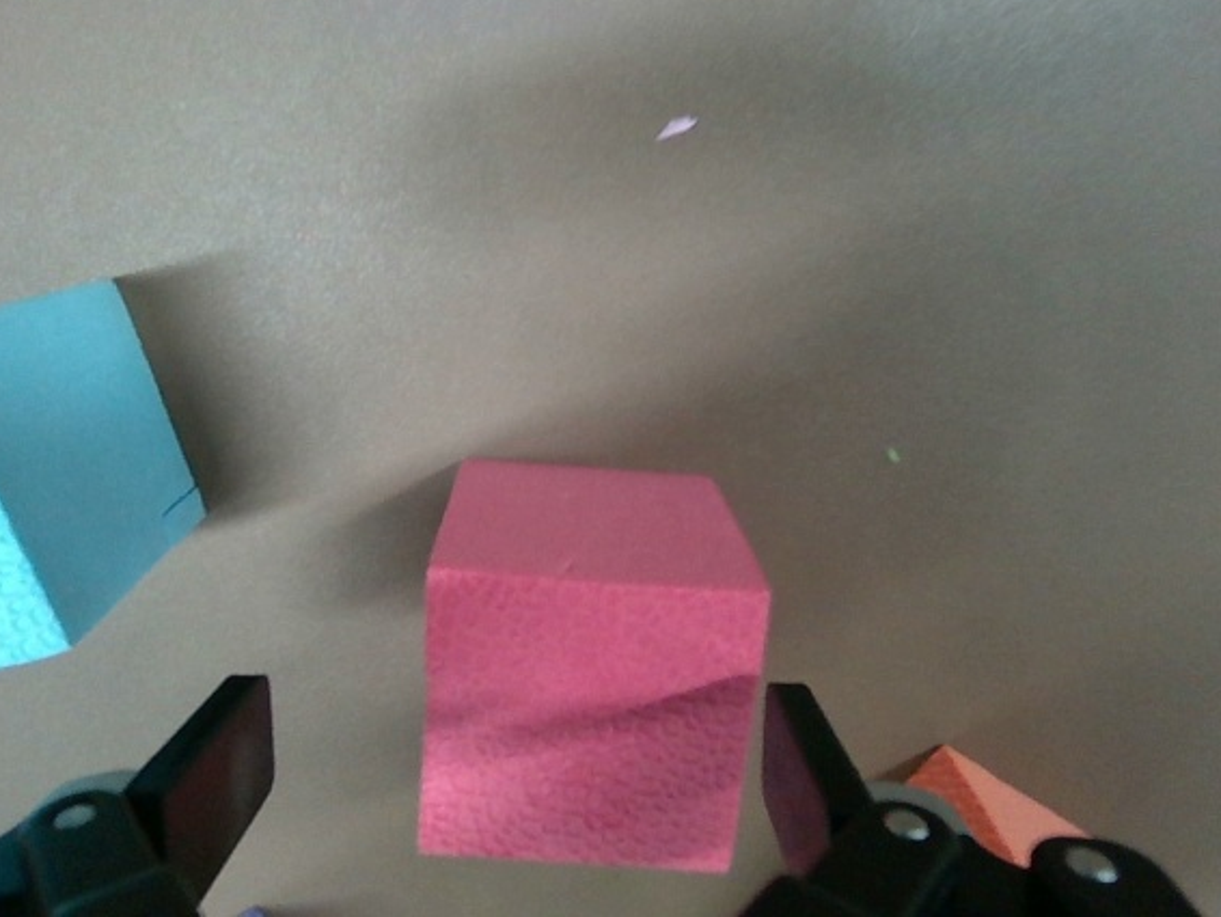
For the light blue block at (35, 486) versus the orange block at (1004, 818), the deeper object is the orange block.
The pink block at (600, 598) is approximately 6 centimetres in width.
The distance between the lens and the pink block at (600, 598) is 14 centimetres.
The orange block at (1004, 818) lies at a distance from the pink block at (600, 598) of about 13 centimetres.
